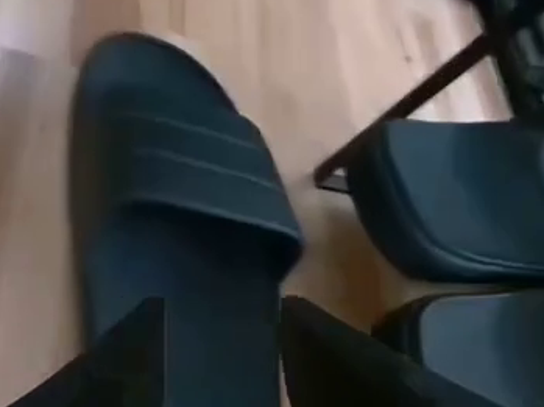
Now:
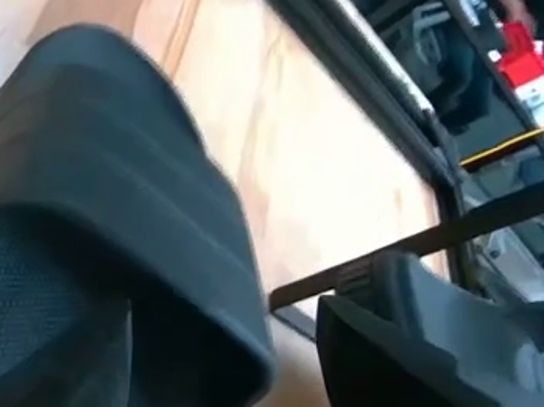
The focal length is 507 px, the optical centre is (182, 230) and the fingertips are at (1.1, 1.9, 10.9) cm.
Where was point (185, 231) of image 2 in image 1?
[227, 178]
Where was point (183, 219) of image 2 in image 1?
[224, 171]
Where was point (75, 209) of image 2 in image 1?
[150, 198]
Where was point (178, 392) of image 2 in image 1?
[249, 264]
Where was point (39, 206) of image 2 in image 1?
[128, 202]
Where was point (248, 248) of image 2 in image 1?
[268, 165]
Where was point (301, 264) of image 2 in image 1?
[335, 137]
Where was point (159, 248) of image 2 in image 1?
[205, 198]
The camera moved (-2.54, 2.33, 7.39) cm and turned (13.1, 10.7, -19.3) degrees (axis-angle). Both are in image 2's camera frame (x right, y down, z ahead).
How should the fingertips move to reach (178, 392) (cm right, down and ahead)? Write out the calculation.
Same point in image 1: (249, 264)
Lens distortion: small
With the camera's turn undone = (249, 264) rotated by (-13.1, -10.7, 19.3) degrees = (120, 387)
Disparity in x = 120 - 178 = -58 px
Pixels from centre = 120 - 182 = -62 px
Depth = (focal length · move right - pixels from centre · move ahead) / disparity = (507 · (-2.54) - (-62) · 7.39) / (-58) = (-1287.78 - (-458.18)) / (-58) = -829.6 / (-58) = 14.3 cm
Right of the camera = (x - centre x) · depth / focal length = (178 - 182) · 14.3 / 507 = -0.1 cm
Down from the camera = (y - centre y) · depth / focal length = (392 - 230) · 14.3 / 507 = 4.6 cm
Offset = (right, down, depth) - fingertips = (-0.1, 4.6, 14.3) - (1.1, 1.9, 10.9) = (-1.2, 2.7, 3.4) cm
Between the fingers? no
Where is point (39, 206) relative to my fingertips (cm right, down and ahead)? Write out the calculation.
Same point in image 1: (128, 202)
Lens distortion: small
With the camera's turn undone = (128, 202) rotated by (-13.1, -10.7, 19.3) degrees = (23, 284)
Disparity in y = 284 - 206 = 78 px
Pixels from centre = 284 - 230 = 54 px
Depth = (focal length · move down - pixels from centre · move ahead) / disparity = (507 · 2.33 - 54 · 7.39) / 78 = (1181.31 - 399.06) / 78 = 782.25 / 78 = 10.0 cm
Right of the camera = (x - centre x) · depth / focal length = (39 - 182) · 10.0 / 507 = -2.8 cm
Down from the camera = (y - centre y) · depth / focal length = (206 - 230) · 10.0 / 507 = -0.5 cm
Offset = (right, down, depth) - fingertips = (-2.8, -0.5, 10.0) - (1.1, 1.9, 10.9) = (-3.9, -2.4, -0.9) cm
Between the fingers? no
